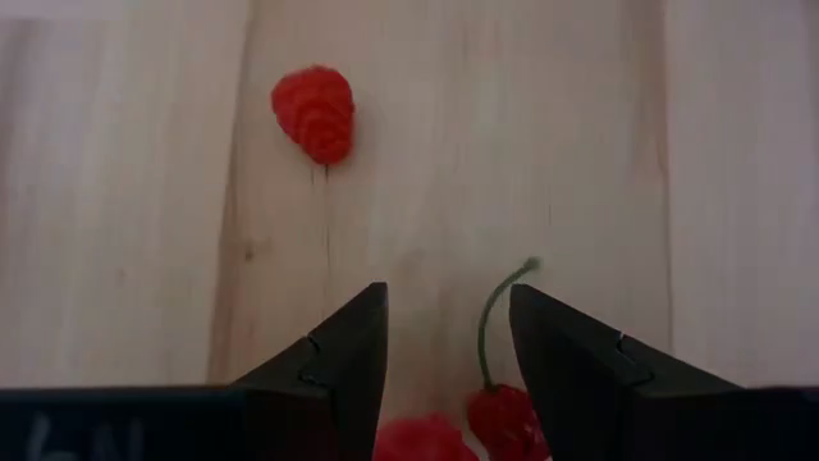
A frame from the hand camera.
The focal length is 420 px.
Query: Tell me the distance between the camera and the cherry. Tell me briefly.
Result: About 117 millimetres from the camera.
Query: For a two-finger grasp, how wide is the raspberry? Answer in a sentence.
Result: It measures about 22 millimetres.
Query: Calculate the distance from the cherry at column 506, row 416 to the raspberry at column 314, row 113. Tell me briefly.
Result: Around 102 millimetres.
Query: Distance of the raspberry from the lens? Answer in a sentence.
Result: It's roughly 118 millimetres from the lens.
